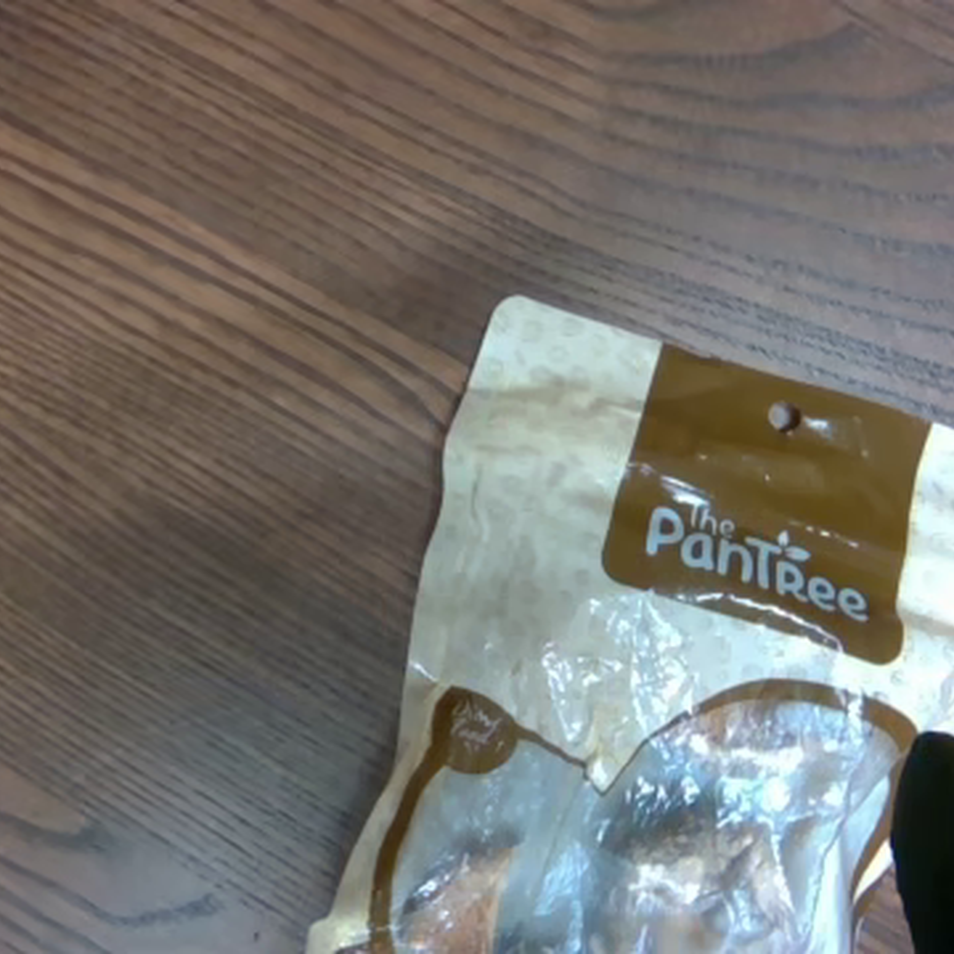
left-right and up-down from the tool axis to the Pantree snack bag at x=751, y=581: 7.5 centimeters right / 3.5 centimeters down
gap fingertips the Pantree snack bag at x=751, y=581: 12.6 centimeters
